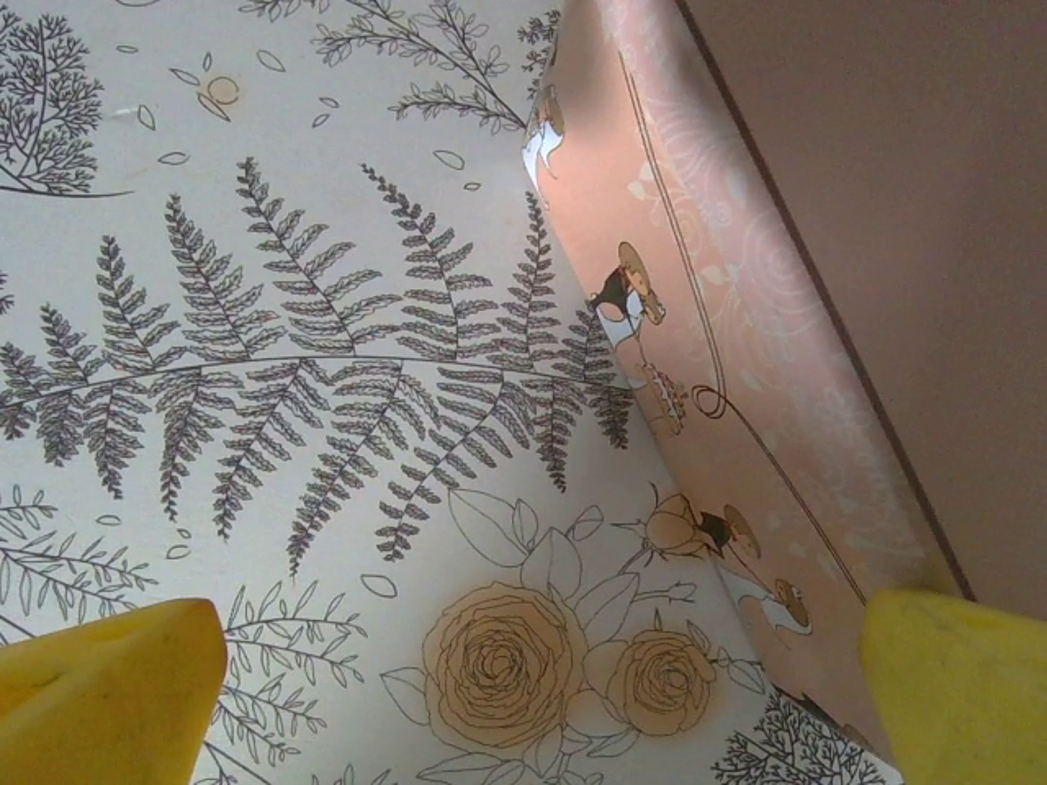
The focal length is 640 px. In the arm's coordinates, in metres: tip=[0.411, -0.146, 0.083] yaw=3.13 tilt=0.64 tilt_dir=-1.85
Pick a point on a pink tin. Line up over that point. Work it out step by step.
Pink tin: at (736, 327)
Spot straight below the gripper: (488, 575)
Gap right in the picture: about 0.034 m
Gap up in the picture: about 0.046 m
Picture right, in the arm's axes = (cos(yaw), sin(yaw)) = (cos(3.13), sin(3.13)) = (-1.000, 0.012)
Picture up, in the arm's axes = (-sin(yaw), cos(yaw)) = (-0.012, -1.000)
Move = gap right * picture right + gap up * picture up = 0.034 * (-1.000, 0.012) + 0.046 * (-0.012, -1.000) = (-0.035, -0.046) m
New position = tip + move = (0.411, -0.146) + (-0.035, -0.046) = (0.376, -0.192) m
Length of the move = sqrt((-0.035)^2 + (-0.046)^2) = 0.058 m
Lined up before the move (within 0.02 m)? 0.058 >= 0.02, so no
